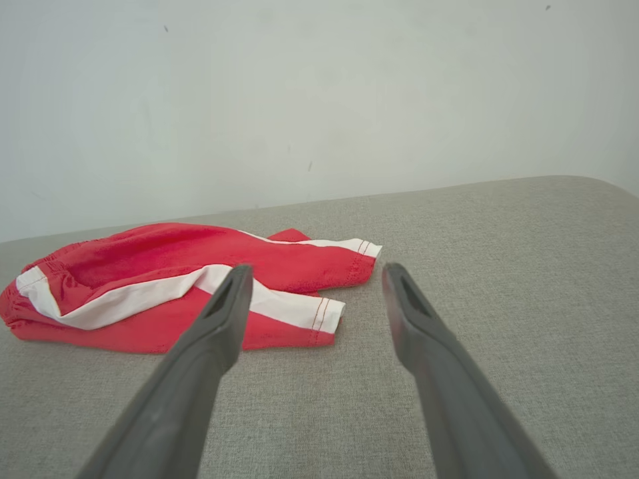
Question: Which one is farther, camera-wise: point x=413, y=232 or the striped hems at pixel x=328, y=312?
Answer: That would be point x=413, y=232.

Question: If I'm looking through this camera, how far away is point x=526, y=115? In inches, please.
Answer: 20.5 inches.

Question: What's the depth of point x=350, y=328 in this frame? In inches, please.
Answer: Depth: 9.8 inches.

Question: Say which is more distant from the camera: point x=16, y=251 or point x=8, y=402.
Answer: That would be point x=16, y=251.

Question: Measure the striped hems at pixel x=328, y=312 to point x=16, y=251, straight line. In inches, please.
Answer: Estimated: 19.9 inches.

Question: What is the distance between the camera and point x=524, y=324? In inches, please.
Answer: That's 9.2 inches.

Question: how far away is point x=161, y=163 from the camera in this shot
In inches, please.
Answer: The depth is 23.5 inches.

